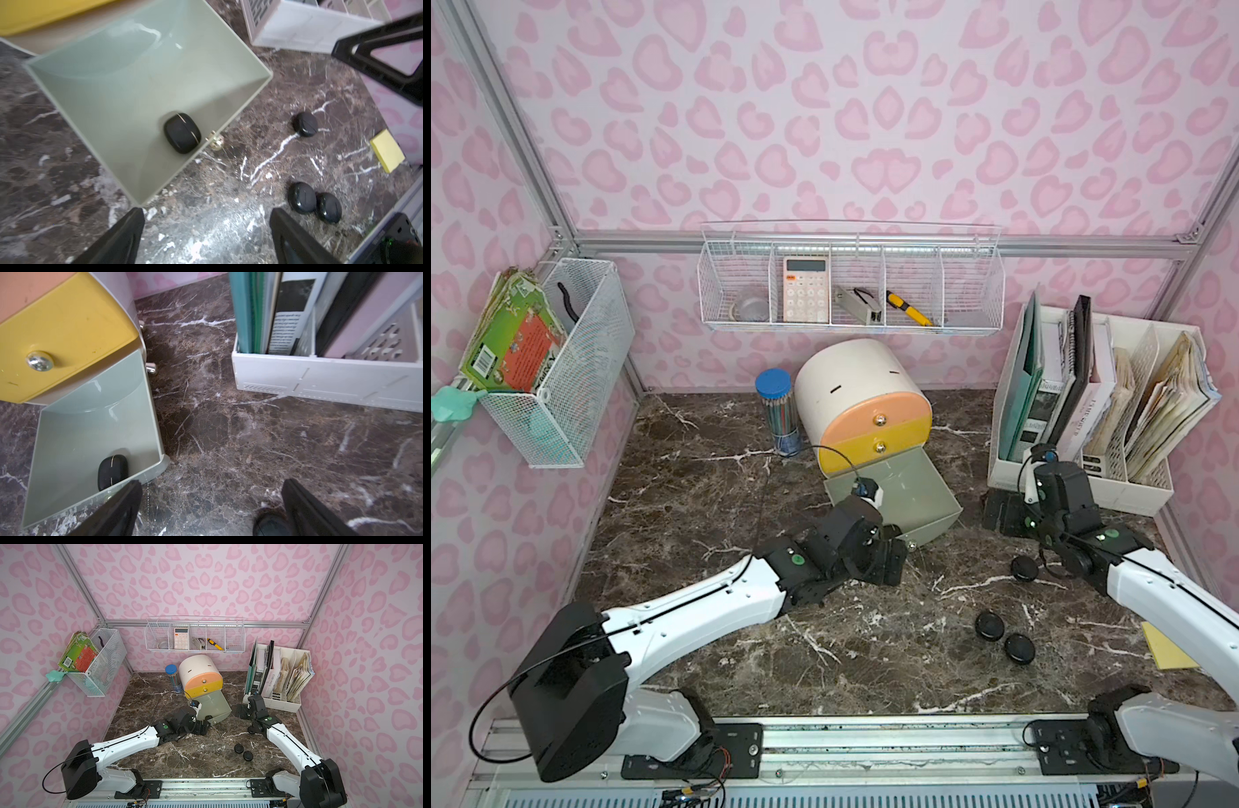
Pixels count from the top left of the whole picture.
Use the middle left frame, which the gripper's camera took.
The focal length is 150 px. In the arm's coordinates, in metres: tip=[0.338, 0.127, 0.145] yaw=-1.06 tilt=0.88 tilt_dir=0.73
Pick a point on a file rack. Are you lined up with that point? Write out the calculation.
File rack: at (320, 381)
Where the gripper would land if lowered vertically: (233, 478)
Offset right in the picture ≈ 0.114 m
Offset up in the picture ≈ 0.103 m
Picture right, in the arm's axes = (cos(yaw), sin(yaw)) = (cos(-1.06), sin(-1.06)) = (0.489, -0.872)
Picture up, in the arm's axes = (-sin(yaw), cos(yaw)) = (0.872, 0.489)
Move = offset right * picture right + offset up * picture up = 0.114 * (0.489, -0.872) + 0.103 * (0.872, 0.489) = (0.146, -0.049) m
Target = tip + move = (0.338, 0.127) + (0.146, -0.049) = (0.484, 0.078) m
Length of the move = sqrt(0.146^2 + (-0.049)^2) = 0.154 m
Lined up (within 0.02 m)? 0.154 >= 0.02, so no
